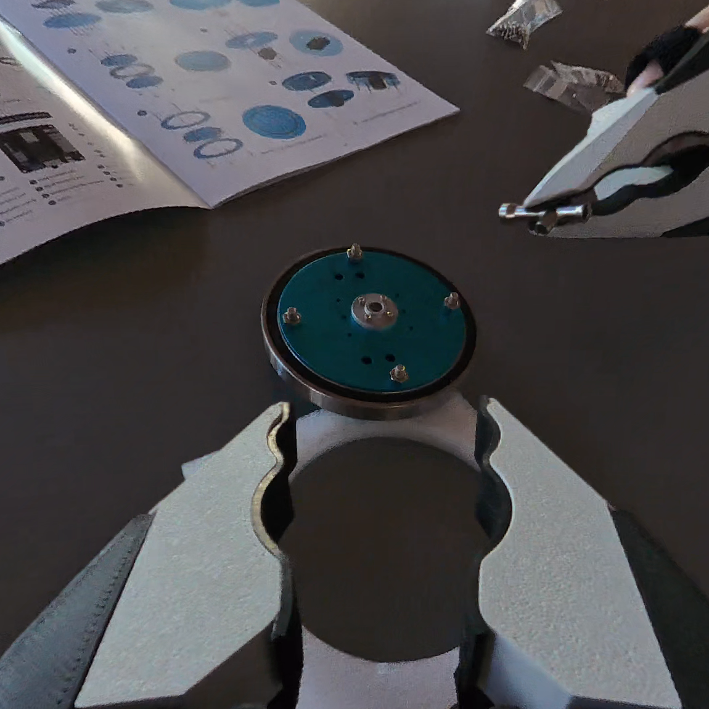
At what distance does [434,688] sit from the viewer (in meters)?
0.145

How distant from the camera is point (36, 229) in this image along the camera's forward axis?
250mm

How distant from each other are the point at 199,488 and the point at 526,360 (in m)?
0.191

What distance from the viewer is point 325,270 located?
0.768 feet

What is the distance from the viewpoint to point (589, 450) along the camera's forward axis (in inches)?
8.44

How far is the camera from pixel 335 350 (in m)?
0.205

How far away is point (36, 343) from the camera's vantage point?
8.89 inches

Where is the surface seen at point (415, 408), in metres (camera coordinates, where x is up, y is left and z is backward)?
(-0.022, -0.025, -0.196)

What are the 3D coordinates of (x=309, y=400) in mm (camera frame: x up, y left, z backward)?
(-20, 18, -201)

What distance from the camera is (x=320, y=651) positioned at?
151mm

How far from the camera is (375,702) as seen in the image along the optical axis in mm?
141

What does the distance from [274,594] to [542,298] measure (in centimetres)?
24.6

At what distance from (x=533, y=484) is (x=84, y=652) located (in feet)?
0.262

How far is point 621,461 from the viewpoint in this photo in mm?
212

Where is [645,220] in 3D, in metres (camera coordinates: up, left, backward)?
(0.063, -0.142, -0.248)
